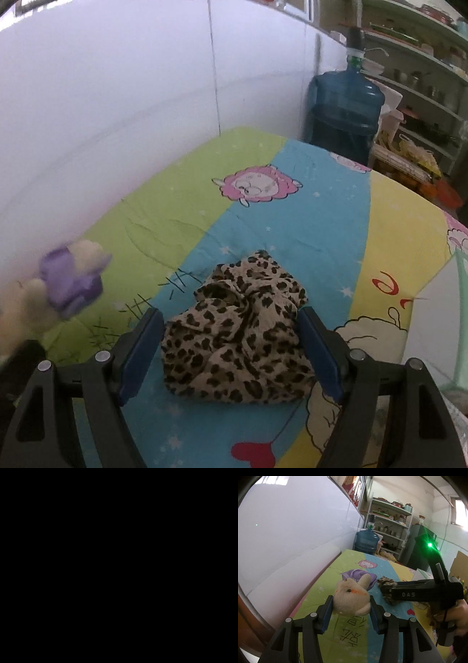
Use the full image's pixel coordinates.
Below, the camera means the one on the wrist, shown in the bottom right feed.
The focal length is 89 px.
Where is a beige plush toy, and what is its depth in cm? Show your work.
Position in the image: (350, 595)
Edges: (333, 594), (369, 595)
Span in pixels = √((369 - 333)² + (595 - 594)²) = 36 px
Actual span ≈ 4.4 cm
Distance from the camera = focal length · actual span / span in pixels = 89 · 4.4 / 36 = 10.9 cm
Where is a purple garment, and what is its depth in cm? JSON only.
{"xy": [360, 577], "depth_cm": 13.8}
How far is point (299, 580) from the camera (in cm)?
15.5
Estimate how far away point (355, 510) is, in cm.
49.6
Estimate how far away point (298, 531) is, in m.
0.11
